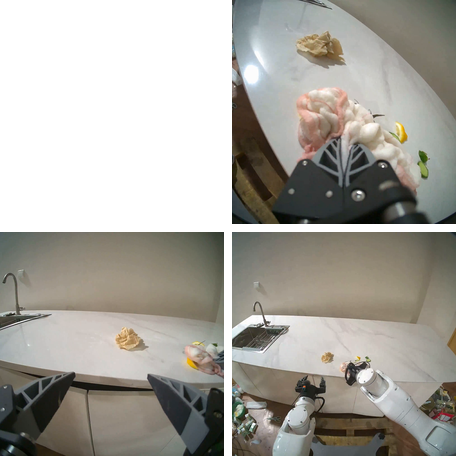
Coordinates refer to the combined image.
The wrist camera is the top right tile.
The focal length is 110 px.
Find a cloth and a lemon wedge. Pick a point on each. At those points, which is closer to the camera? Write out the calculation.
Cloth: pixel (335, 118), depth ≈ 10.0 cm
Lemon wedge: pixel (400, 131), depth ≈ 18.1 cm
Depths: 10.0 < 18.1
Closer to the camera: cloth
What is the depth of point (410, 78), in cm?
46.0
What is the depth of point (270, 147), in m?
0.088
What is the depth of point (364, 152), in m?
0.087
